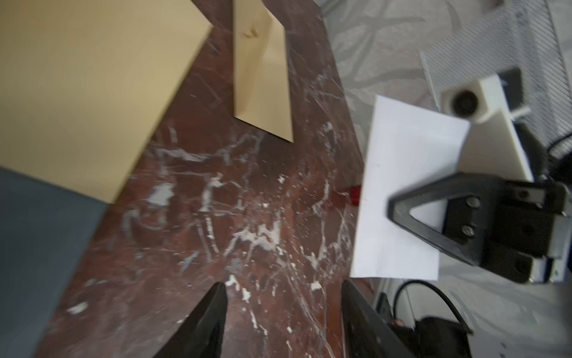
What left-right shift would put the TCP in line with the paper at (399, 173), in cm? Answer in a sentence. Lining my fingers up with the paper at (399, 173) takes a sideways move of 9cm right.
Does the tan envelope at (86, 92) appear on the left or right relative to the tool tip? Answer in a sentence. With respect to the fingers, the tan envelope at (86, 92) is located on the left.
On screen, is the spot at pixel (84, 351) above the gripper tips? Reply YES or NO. NO.
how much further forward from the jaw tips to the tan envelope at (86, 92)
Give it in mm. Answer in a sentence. The axial distance from the jaws to the tan envelope at (86, 92) is 88mm.
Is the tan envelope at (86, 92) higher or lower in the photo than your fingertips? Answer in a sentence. The tan envelope at (86, 92) is higher in the photo.
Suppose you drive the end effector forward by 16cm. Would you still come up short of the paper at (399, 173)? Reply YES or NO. NO
